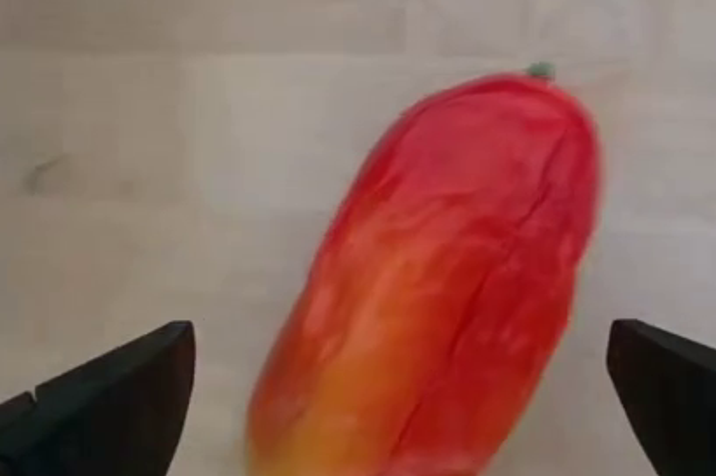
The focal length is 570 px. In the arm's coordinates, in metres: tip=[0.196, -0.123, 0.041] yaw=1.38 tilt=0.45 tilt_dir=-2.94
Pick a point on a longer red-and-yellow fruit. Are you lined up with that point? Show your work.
Longer red-and-yellow fruit: at (422, 331)
Spot straight below the gripper: (402, 343)
Error right in the image ≈ 0.004 m
Error up in the image ≈ 0.002 m
Image right, in the arm's axes = (cos(yaw), sin(yaw)) = (cos(1.38), sin(1.38)) = (0.190, 0.982)
Image up, in the arm's axes = (-sin(yaw), cos(yaw)) = (-0.982, 0.190)
Move = error right * image right + error up * image up = 0.004 * (0.190, 0.982) + 0.002 * (-0.982, 0.190) = (-0.001, 0.004) m
Goal = tip + move = (0.196, -0.123) + (-0.001, 0.004) = (0.195, -0.119) m
Distance to move = sqrt((-0.001)^2 + 0.004^2) = 0.004 m
Lined up (within 0.02 m)? 0.004 < 0.02, so yes
